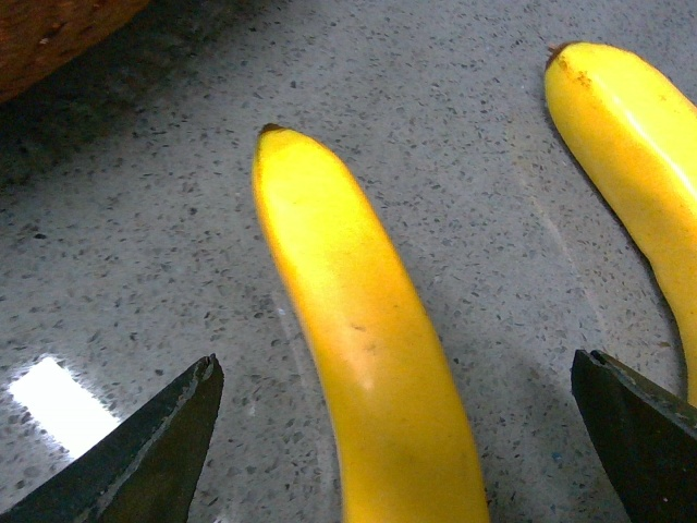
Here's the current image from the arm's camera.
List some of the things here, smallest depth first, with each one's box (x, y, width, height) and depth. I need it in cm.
1. yellow banana: [253, 124, 236, 399], 9.7 cm
2. yellow banana: [545, 42, 152, 363], 15.5 cm

